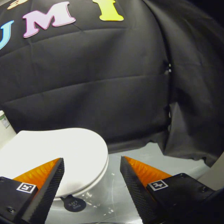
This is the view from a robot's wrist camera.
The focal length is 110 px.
proximity winner pixel (170, 84) vs pixel (96, 49)	pixel (96, 49)
distance camera to pixel (170, 64)	70cm
pixel (183, 76) distance to camera	63cm
pixel (111, 87) depth from viewpoint	71cm
pixel (96, 49) / pixel (170, 84) distance	61cm
pixel (33, 121) distance from viewpoint	66cm
range to pixel (38, 85)	58cm
d(pixel (33, 121), pixel (111, 87))	61cm
